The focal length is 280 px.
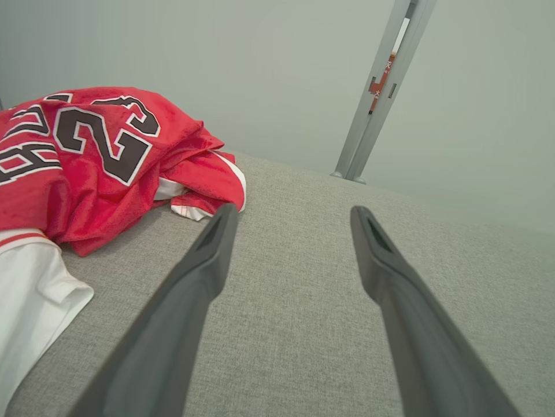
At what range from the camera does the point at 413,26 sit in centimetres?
58.5

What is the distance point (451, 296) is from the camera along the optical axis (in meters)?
0.283

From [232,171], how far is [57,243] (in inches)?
6.69

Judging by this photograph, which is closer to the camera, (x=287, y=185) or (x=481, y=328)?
(x=481, y=328)

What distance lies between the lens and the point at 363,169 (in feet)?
2.561

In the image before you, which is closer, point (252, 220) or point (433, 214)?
point (252, 220)

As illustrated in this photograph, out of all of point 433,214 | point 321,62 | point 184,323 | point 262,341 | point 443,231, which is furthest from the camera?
point 321,62

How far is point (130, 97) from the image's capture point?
26.8cm

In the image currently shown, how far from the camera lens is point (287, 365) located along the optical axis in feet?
0.661

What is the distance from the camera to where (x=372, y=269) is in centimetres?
8.2

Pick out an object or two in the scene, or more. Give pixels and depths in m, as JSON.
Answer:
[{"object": "garment", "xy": [57, 168], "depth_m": 0.207}]

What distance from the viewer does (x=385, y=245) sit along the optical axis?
3.38 inches

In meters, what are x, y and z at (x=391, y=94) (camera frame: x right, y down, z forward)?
(0.275, -0.274, 0.665)

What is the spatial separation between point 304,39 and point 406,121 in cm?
31.7

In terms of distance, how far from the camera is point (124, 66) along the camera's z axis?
0.686 m

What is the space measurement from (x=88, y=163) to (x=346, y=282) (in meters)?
0.258

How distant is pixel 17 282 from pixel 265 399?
0.172 m

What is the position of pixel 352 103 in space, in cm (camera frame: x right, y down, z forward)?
(18.6, -25.9, 68.3)
